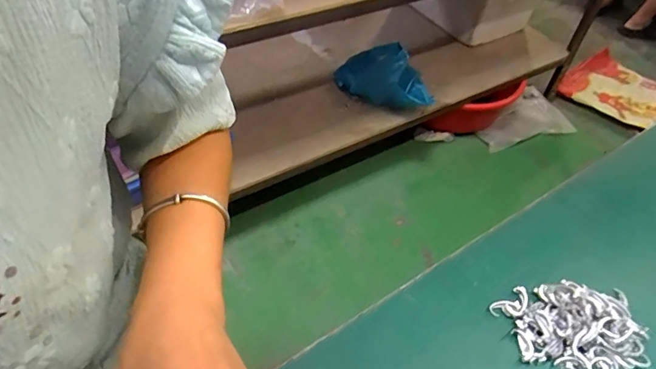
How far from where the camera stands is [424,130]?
1.435 meters

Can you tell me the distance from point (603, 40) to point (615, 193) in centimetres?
174.3

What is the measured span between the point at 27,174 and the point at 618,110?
66.92 inches

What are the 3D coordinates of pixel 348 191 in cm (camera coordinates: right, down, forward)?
(5.7, 1.9, 127.4)

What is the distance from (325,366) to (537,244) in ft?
0.621

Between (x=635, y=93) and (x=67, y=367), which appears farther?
(x=635, y=93)

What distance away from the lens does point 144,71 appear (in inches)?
10.13

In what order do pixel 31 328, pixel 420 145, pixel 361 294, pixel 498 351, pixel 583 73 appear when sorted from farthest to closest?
pixel 583 73
pixel 420 145
pixel 361 294
pixel 498 351
pixel 31 328

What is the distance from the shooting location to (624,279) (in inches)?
13.02

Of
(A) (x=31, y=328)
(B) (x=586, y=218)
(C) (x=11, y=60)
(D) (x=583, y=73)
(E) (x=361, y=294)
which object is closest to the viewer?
(C) (x=11, y=60)

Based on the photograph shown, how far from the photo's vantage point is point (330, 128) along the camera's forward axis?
3.995ft

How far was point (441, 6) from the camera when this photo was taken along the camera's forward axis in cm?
163.6

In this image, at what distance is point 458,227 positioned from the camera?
4.081ft

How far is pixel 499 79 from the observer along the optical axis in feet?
4.562

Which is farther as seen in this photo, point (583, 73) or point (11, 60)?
point (583, 73)

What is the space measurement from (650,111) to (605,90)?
0.173m

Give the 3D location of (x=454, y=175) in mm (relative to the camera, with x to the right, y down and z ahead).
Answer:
(366, -26, 1332)

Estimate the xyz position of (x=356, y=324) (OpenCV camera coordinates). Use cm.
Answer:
(1.9, 9.0, 29.6)

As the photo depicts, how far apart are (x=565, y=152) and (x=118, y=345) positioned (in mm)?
1303

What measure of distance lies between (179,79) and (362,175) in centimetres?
107.1

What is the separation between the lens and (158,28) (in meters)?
0.241

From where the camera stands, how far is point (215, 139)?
370 millimetres

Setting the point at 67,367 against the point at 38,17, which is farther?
the point at 67,367
